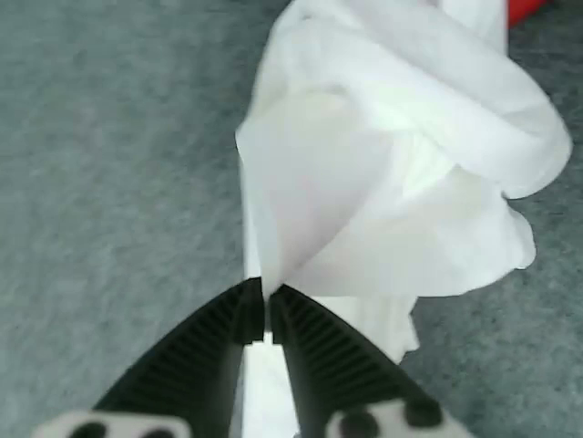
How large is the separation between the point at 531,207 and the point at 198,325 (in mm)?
209

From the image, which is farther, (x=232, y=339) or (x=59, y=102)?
(x=59, y=102)

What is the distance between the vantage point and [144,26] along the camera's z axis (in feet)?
0.94

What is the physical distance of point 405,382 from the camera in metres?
0.09

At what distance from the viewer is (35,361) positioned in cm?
32.5

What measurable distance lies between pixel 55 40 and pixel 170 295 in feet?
0.68

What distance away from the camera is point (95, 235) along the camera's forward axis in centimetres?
30.5

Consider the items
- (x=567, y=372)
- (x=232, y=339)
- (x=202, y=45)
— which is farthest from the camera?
(x=202, y=45)

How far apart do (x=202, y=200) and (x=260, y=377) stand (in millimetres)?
122

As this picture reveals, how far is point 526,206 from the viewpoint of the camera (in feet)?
0.77

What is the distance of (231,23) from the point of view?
0.27m

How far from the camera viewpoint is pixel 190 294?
0.948 feet

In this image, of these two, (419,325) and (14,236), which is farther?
(14,236)

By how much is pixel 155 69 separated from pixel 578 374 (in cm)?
32.5

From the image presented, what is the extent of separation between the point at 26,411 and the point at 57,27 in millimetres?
299

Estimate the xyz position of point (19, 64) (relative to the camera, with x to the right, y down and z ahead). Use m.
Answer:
(-0.207, -0.118, 0.314)

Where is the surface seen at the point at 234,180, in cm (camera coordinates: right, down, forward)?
(-3.7, -2.6, 27.7)

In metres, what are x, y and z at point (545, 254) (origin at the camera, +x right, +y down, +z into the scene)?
(0.145, 0.020, 0.234)

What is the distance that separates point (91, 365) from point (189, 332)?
10.13 inches

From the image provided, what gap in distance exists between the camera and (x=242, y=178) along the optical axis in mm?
276

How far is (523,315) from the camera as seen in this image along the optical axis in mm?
238

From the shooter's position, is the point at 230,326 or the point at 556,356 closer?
the point at 230,326

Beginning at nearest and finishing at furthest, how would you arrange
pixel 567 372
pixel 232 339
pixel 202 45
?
pixel 232 339, pixel 567 372, pixel 202 45
